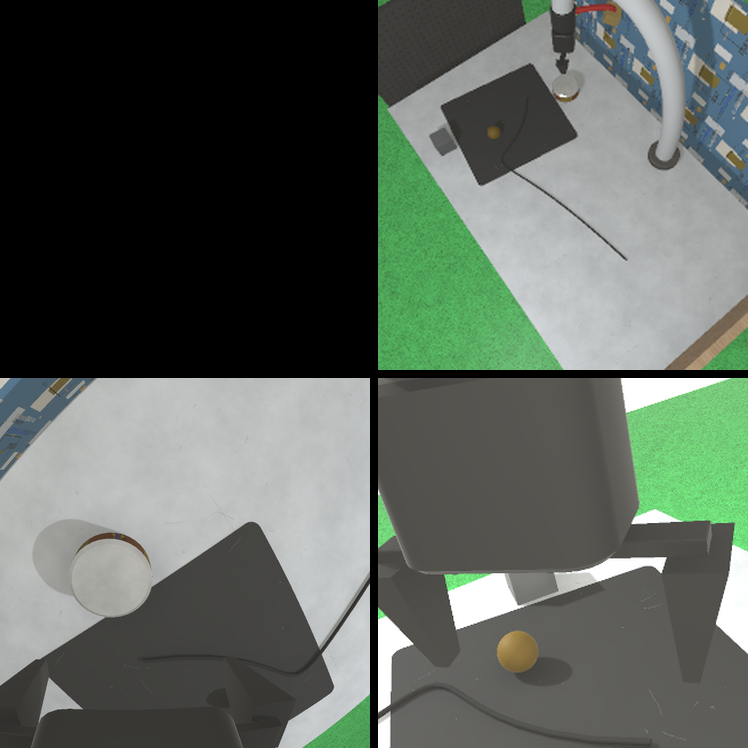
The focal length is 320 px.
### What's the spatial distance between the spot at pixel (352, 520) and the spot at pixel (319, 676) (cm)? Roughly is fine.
Taking depth into account, the spot at pixel (352, 520) and the spot at pixel (319, 676) are 24 cm apart.

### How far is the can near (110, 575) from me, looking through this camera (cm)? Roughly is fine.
Looking through the camera, the can near (110, 575) is about 31 cm away.

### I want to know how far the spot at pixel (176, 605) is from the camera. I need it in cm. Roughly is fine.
Judging by eye, the spot at pixel (176, 605) is 37 cm from the camera.

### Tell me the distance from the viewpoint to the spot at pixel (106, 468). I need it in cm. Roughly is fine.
The spot at pixel (106, 468) lies at roughly 31 cm from the camera.

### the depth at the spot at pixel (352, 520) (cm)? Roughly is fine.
The scene depth at the spot at pixel (352, 520) is 37 cm.

